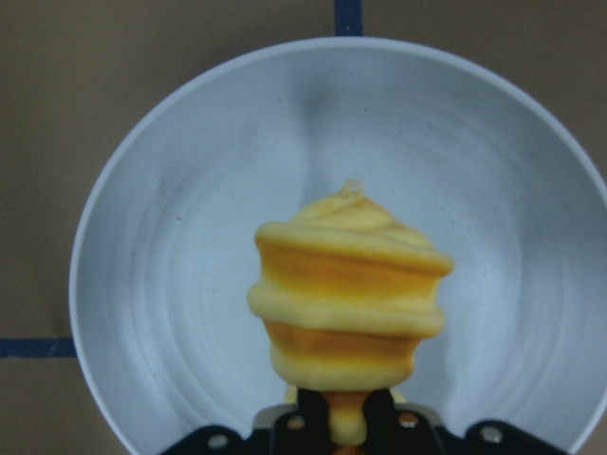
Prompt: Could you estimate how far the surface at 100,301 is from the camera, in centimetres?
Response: 17.3 cm

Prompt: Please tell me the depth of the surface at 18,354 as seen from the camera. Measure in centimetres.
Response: 20.5 cm

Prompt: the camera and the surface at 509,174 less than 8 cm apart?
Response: no

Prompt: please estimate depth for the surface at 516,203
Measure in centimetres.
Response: 17.0 cm

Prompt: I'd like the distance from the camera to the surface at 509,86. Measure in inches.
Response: 6.3 in

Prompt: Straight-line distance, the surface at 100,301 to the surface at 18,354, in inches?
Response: 2.8 in

